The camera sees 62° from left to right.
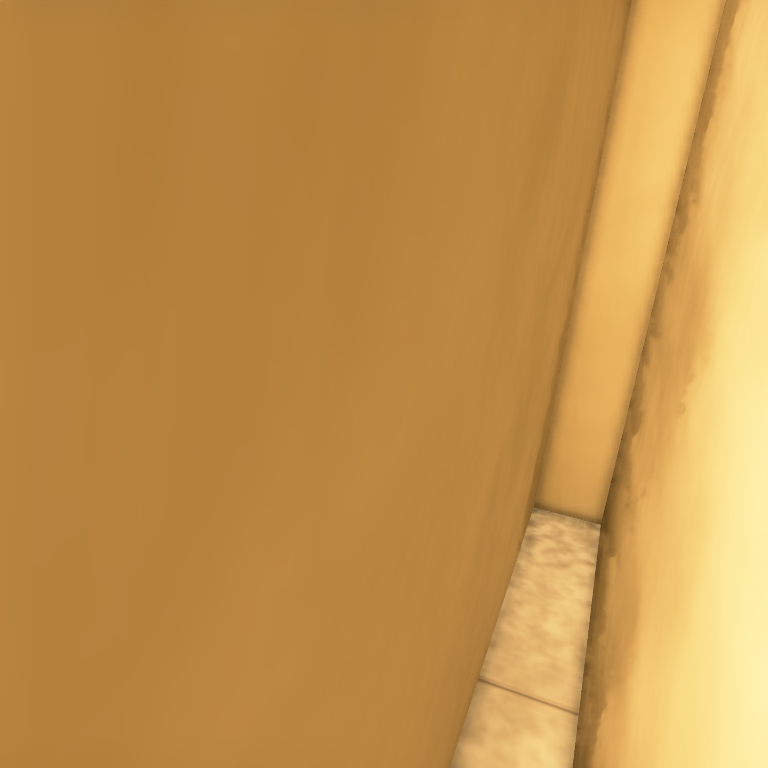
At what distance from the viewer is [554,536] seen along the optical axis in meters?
1.825

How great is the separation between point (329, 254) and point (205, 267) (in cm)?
7.6

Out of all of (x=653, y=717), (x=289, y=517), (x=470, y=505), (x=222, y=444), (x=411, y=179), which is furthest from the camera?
(x=470, y=505)

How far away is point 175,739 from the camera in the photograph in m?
0.204

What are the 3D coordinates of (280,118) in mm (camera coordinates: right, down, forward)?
(-30, -78, 188)

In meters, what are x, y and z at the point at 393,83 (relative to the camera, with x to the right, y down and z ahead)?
(0.004, -0.123, 0.262)

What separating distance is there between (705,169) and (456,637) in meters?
0.850

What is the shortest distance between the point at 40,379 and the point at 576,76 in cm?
85.3

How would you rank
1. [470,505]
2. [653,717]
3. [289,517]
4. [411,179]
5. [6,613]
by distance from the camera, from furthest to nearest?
1. [470,505]
2. [653,717]
3. [411,179]
4. [289,517]
5. [6,613]

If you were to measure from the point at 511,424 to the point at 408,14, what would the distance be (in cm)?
71.8

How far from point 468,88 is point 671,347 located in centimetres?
75.3

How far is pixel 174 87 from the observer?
5.68 inches

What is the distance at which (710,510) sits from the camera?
475 millimetres

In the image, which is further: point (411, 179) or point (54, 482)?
point (411, 179)

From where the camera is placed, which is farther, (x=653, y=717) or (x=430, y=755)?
(x=430, y=755)

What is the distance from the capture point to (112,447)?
14.9 cm

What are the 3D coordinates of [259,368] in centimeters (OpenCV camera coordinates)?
(-4.0, -0.5, 20.6)

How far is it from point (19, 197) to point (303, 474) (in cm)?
16.2

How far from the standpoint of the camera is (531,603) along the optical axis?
1541 mm

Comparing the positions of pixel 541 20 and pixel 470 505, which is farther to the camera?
pixel 470 505

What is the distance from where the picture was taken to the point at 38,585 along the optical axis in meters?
0.136

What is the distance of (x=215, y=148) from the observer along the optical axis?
0.533 feet

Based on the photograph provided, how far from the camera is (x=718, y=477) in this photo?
47.2 centimetres
